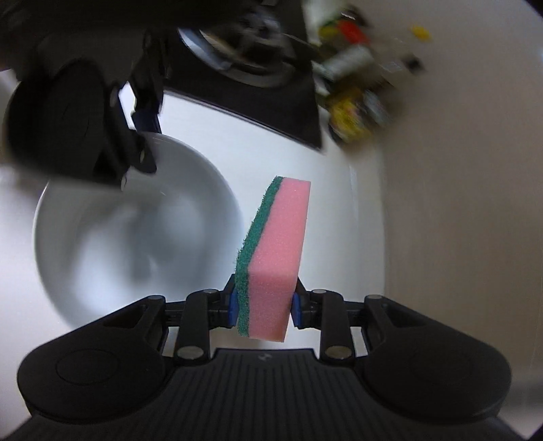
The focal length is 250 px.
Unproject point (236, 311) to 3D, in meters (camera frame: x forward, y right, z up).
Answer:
(0.109, -0.012, -0.042)

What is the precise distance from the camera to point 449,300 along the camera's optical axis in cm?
30.7

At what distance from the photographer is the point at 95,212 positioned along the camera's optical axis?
17.7 cm

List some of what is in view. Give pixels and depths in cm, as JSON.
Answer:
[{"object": "pale wall", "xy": [458, 204], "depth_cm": 31.5}, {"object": "bowl", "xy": [119, 237], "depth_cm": 19.0}]

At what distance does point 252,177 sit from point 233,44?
0.618 feet

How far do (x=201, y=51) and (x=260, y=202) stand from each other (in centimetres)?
20.6

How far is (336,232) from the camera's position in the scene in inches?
15.12

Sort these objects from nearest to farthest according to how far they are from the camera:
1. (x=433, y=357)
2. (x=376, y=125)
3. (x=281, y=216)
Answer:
(x=433, y=357) < (x=281, y=216) < (x=376, y=125)

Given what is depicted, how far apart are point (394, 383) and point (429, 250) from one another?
1.289 ft

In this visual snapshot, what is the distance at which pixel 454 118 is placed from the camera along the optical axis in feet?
1.045

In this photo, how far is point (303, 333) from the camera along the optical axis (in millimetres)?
316

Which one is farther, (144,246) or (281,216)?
(144,246)

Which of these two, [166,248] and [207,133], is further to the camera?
[207,133]

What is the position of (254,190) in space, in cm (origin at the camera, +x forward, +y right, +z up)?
(29.5, -1.0, 3.3)

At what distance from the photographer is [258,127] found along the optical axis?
1.021 ft

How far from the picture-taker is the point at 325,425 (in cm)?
3.4

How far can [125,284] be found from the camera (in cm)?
18.6

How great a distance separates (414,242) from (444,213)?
0.073 metres
